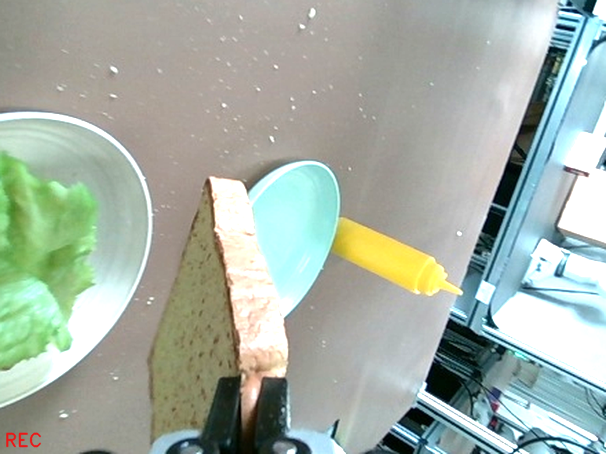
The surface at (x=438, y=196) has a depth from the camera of 106 cm.
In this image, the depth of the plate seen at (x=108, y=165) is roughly 36 cm.
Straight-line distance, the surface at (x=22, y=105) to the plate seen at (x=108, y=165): 7 cm.
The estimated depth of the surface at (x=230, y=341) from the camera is 17 cm.
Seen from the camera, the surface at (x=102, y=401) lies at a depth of 47 cm.
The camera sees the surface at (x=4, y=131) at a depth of 30 cm.
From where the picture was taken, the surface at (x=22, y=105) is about 31 cm away.
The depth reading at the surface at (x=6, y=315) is 31 cm.
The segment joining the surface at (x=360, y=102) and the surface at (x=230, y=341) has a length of 52 cm.
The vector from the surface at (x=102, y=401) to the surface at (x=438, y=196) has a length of 77 cm.
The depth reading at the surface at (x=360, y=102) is 65 cm.
